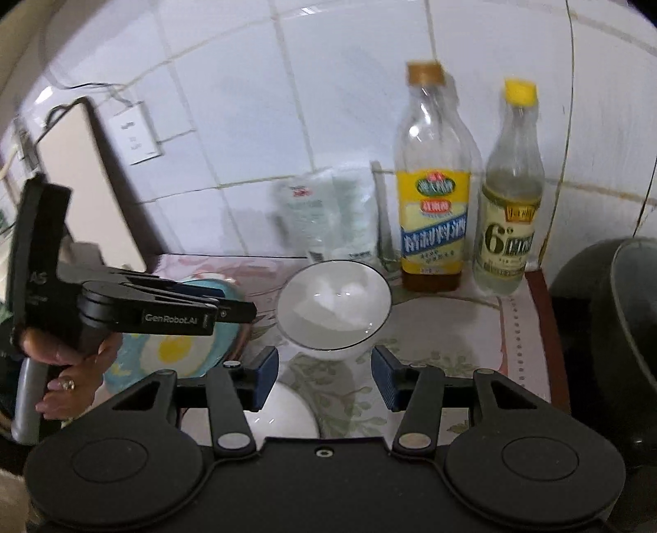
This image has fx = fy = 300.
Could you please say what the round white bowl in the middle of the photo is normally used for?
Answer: It is normally used for holding or serving food.
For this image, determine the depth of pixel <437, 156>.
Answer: 24.6 cm.
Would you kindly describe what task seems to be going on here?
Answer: Someone seems to be using hand-held grippers to handle dishes on a kitchen counter.
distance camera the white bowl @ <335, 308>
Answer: 35.8 cm.
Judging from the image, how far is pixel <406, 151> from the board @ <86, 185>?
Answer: 54.6 cm.
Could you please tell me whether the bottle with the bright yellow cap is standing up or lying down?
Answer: The bottle with the bright yellow cap is standing upright.
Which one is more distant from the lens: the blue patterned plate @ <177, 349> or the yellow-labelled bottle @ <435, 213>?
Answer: The blue patterned plate.
